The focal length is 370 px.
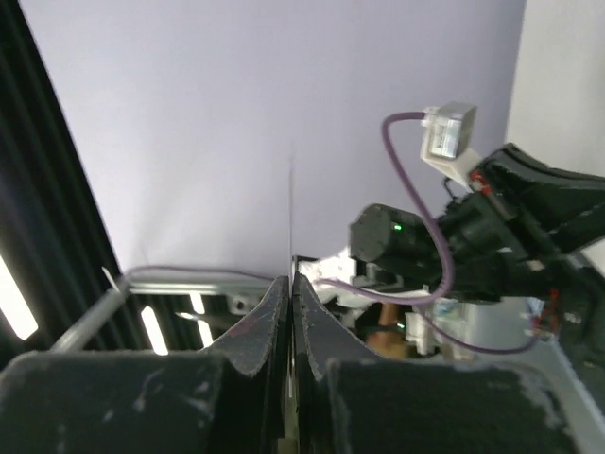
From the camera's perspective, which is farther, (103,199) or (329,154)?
(103,199)

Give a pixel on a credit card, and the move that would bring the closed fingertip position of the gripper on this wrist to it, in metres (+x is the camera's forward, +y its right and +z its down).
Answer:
(290, 208), offset (0.711, -0.023, -0.070)

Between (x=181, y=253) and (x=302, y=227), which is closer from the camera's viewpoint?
(x=302, y=227)

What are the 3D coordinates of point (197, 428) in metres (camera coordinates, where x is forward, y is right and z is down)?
(0.030, -0.009, 0.016)

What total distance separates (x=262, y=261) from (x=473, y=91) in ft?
1.972

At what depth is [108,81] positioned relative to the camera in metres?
0.791

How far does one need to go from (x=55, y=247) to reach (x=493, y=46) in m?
2.885

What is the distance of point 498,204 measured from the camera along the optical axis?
0.303 meters

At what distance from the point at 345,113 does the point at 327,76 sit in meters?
0.080

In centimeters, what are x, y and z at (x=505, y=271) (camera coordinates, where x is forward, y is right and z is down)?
(46.5, 25.7, 5.3)

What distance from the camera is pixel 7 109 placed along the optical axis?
2279 mm

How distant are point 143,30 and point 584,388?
2.993ft

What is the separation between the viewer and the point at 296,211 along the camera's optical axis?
861 mm

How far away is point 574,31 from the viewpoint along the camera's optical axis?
1.424 ft

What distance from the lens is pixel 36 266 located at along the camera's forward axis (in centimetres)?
242.0

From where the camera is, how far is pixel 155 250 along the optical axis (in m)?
1.003

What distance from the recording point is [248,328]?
0.089 metres

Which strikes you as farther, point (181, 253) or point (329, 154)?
point (181, 253)
